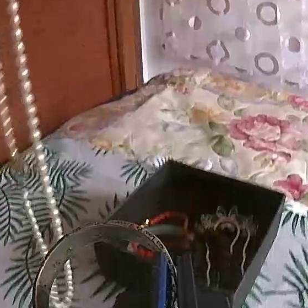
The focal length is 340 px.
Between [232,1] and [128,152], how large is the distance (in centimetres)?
143.7

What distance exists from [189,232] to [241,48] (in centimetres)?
192.1

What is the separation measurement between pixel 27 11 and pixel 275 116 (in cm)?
93.5

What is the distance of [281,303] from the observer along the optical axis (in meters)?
0.253

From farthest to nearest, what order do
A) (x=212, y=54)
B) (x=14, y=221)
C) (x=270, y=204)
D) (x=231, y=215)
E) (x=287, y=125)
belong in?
1. (x=212, y=54)
2. (x=287, y=125)
3. (x=14, y=221)
4. (x=231, y=215)
5. (x=270, y=204)

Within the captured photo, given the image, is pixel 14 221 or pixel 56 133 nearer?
pixel 14 221

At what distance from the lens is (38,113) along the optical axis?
112.1cm

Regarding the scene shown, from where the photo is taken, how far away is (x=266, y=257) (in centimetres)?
29.9

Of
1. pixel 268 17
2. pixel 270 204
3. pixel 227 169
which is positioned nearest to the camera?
pixel 270 204

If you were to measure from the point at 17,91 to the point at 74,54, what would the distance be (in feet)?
0.912

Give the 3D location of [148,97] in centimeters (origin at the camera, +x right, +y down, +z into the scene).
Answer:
(-2.2, -21.4, 128.4)

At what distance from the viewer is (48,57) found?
43.35 inches

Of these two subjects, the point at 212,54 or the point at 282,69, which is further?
the point at 212,54

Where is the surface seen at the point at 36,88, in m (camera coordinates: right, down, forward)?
(-0.398, -0.226, 1.091)

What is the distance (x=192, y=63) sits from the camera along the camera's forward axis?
7.411 ft

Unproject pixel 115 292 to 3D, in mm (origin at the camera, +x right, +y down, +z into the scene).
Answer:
(-35, 121, 281)

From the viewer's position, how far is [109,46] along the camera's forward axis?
134.6 centimetres

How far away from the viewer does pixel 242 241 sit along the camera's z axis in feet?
1.023

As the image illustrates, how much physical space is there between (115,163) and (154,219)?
5.54 inches

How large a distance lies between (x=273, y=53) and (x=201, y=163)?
1323mm

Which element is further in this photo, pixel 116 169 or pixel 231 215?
pixel 116 169

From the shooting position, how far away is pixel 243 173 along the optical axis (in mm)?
884

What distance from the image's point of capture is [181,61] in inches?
90.31
